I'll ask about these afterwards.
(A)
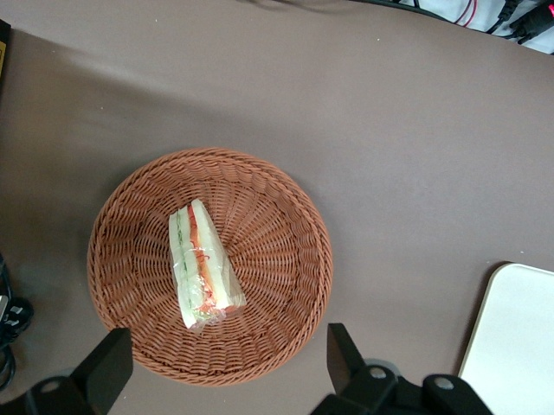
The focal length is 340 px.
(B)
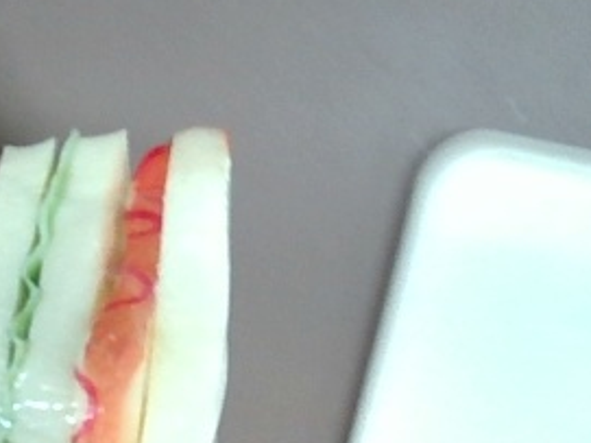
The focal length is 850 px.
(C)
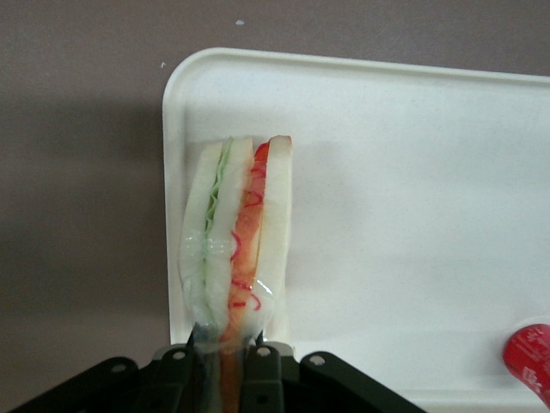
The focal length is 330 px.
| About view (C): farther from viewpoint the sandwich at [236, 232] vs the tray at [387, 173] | tray |
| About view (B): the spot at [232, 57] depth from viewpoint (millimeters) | 426 |
